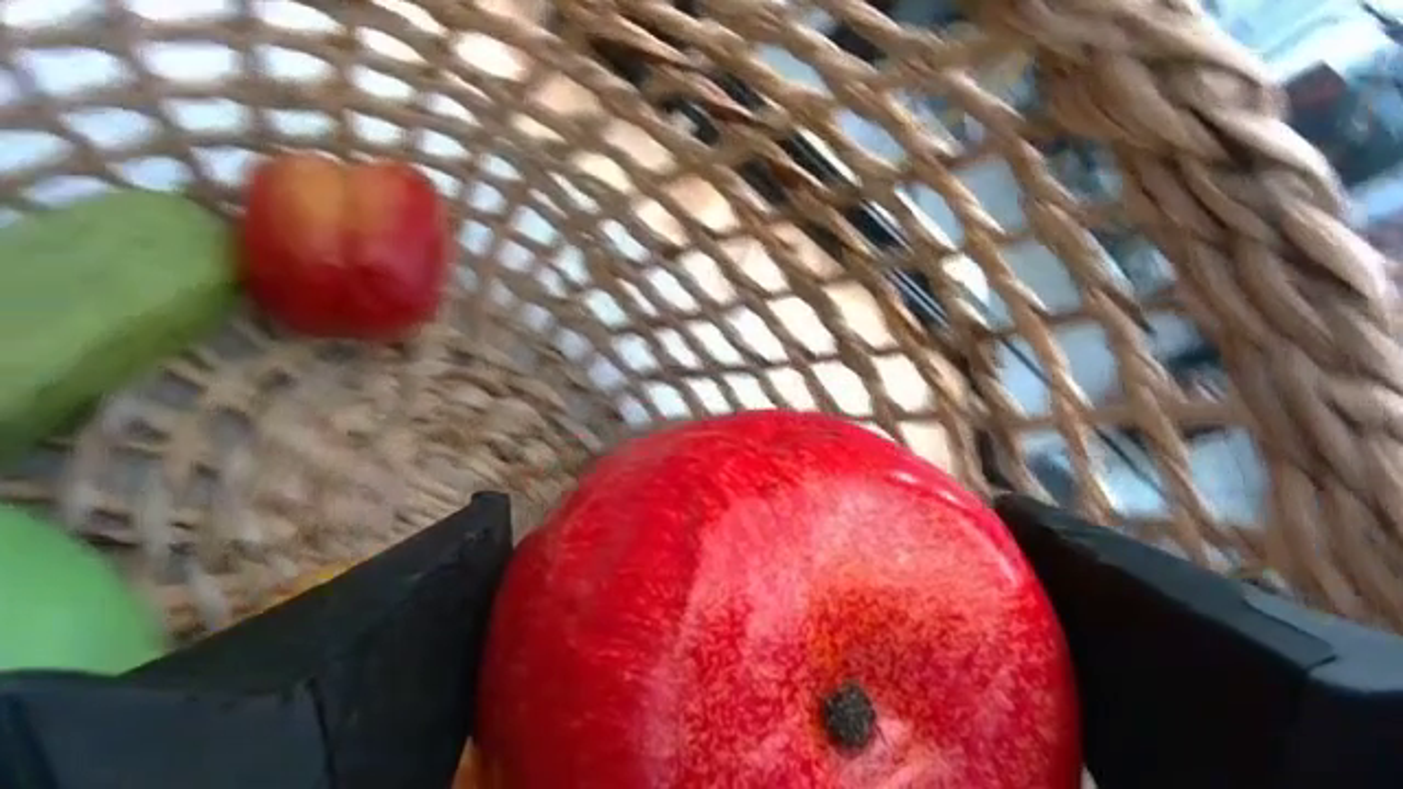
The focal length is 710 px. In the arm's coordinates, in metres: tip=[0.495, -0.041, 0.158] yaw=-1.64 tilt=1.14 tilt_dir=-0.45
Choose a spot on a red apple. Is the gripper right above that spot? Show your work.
Red apple: at (781, 603)
Where the gripper would land: (765, 520)
Offset right in the picture ≈ -0.017 m, after correcting for the viewing angle (in raw pixels, the point is right of the landing spot)
Offset up in the picture ≈ -0.022 m
Picture right, in the arm's axes = (cos(yaw), sin(yaw)) = (cos(-1.64), sin(-1.64)) = (-0.069, -0.998)
Picture up, in the arm's axes = (-sin(yaw), cos(yaw)) = (0.998, -0.069)
Move = offset right × picture right + offset up × picture up = -0.017 × (-0.069, -0.998) + (-0.022) × (0.998, -0.069) = (-0.021, 0.018) m
New position = tip + move = (0.495, -0.041) + (-0.021, 0.018) = (0.474, -0.023) m
Length of the move = √((-0.021)² + 0.018²) = 0.028 m
Lined up (within 0.02 m)? 0.028 ≥ 0.02, so no
